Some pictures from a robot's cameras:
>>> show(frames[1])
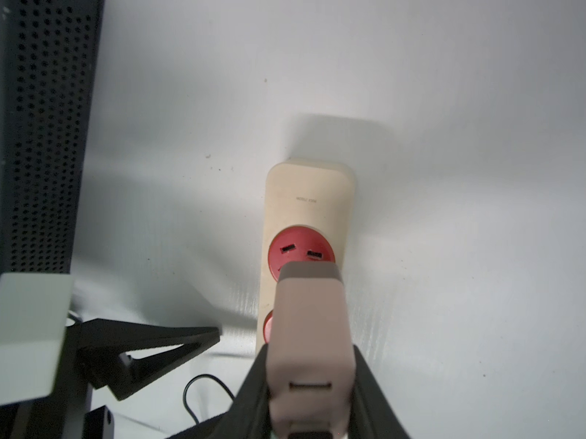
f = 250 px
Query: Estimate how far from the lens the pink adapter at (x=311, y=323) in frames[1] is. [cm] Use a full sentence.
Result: The camera is separated from the pink adapter at (x=311, y=323) in frames[1] by 7.8 cm.
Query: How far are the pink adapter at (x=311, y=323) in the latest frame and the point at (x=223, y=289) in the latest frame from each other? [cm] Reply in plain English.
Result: Straight-line distance, the pink adapter at (x=311, y=323) in the latest frame to the point at (x=223, y=289) in the latest frame: 12.5 cm.
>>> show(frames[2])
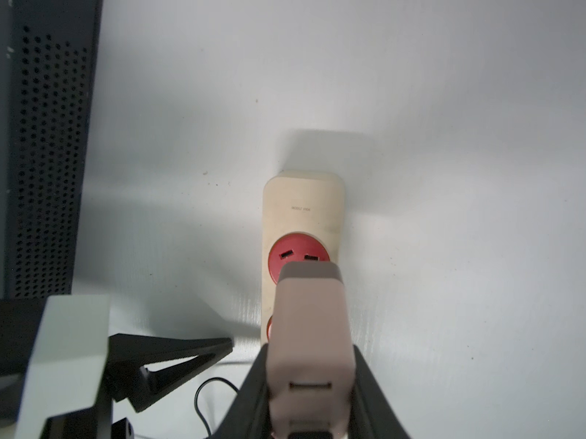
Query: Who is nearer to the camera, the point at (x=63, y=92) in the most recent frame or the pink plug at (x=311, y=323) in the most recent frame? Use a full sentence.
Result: Of the two, the point at (x=63, y=92) in the most recent frame and the pink plug at (x=311, y=323) in the most recent frame, the one nearest the camera is the pink plug at (x=311, y=323) in the most recent frame.
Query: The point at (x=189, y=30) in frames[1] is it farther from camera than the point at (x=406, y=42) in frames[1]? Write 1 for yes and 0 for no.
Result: 1
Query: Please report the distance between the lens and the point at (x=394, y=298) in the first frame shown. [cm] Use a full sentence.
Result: Measured from the camera, the point at (x=394, y=298) in the first frame shown is 15.6 cm away.
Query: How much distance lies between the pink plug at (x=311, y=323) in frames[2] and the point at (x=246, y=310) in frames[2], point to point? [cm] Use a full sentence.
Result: In the real scene, the pink plug at (x=311, y=323) in frames[2] and the point at (x=246, y=310) in frames[2] are separated by 13.0 cm, point to point.
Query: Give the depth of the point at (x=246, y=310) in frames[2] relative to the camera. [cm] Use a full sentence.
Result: Along the camera's viewing axis, the point at (x=246, y=310) in frames[2] is 19.6 cm out.
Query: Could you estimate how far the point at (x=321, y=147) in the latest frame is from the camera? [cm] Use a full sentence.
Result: The estimated depth of the point at (x=321, y=147) in the latest frame from the camera is 15.4 cm.
